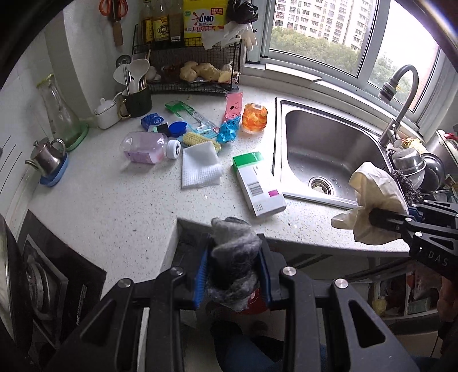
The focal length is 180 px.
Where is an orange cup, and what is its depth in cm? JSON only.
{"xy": [254, 117], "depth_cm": 37.1}
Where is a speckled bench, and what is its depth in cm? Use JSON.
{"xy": [114, 206], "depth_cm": 28.1}
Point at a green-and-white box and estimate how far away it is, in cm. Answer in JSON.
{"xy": [258, 183], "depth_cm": 29.2}
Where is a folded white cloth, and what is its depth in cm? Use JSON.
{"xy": [200, 166], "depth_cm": 33.1}
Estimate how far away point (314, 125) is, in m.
0.532
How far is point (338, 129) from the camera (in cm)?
51.6
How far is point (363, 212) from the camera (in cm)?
13.2
